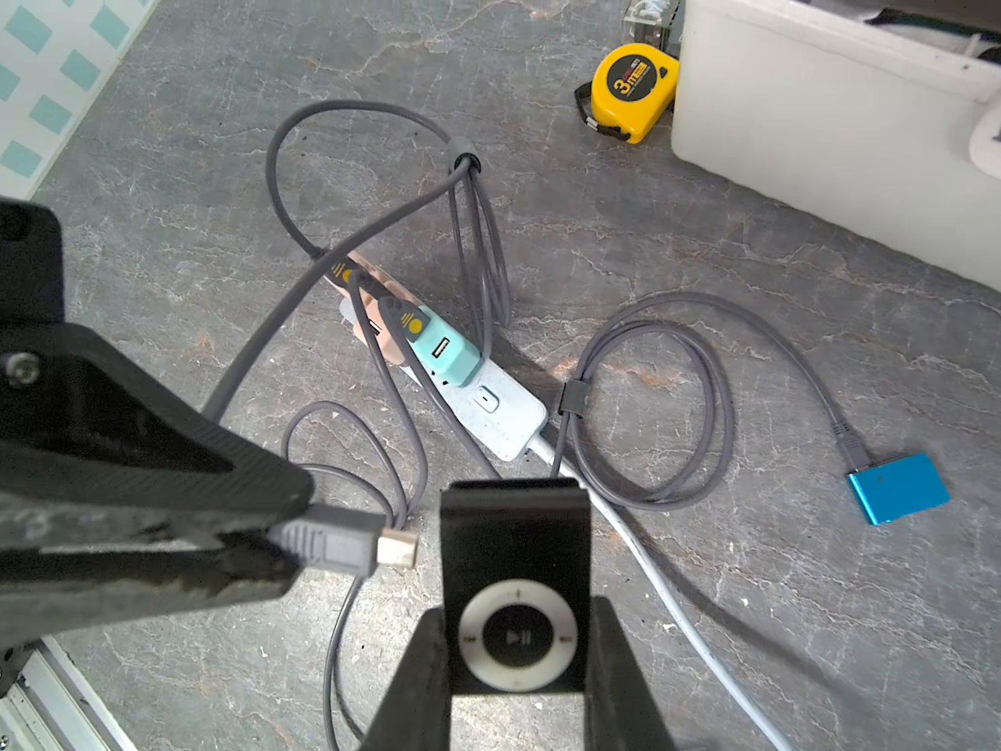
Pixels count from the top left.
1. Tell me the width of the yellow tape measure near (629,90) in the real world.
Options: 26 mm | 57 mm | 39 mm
57 mm
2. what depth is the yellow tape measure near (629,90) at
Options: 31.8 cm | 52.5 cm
31.8 cm
